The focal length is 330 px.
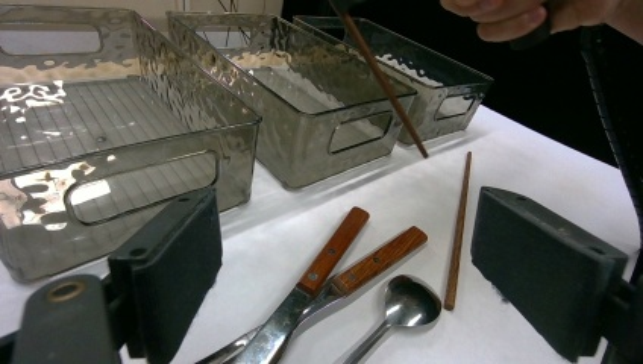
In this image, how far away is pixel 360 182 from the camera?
1.060 ft

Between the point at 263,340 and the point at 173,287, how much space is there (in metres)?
0.126

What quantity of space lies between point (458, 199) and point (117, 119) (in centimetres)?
35.0

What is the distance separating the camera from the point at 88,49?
1.152ft

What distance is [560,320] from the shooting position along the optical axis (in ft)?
0.231

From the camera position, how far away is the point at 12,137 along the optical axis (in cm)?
27.0

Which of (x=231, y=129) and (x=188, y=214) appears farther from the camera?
(x=231, y=129)

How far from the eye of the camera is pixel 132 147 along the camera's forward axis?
0.570 ft

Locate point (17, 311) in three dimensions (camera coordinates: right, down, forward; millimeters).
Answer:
(-157, 67, 170)

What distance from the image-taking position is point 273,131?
278 mm

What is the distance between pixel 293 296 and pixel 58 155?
8.86 inches

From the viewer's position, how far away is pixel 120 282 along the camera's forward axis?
0.194ft

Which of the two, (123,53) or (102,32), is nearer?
(102,32)

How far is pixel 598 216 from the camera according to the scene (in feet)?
1.199

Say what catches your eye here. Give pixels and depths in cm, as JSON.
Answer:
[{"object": "fork", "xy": [379, 258], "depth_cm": 23.5}, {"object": "wooden-handled knife", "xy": [334, 251], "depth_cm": 23.3}, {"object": "spoon", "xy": [405, 304], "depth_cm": 21.6}]

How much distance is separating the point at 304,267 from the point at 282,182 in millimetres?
91

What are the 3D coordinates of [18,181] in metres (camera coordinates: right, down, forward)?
(-0.136, 0.000, 0.146)

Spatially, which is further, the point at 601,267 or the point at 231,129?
the point at 231,129
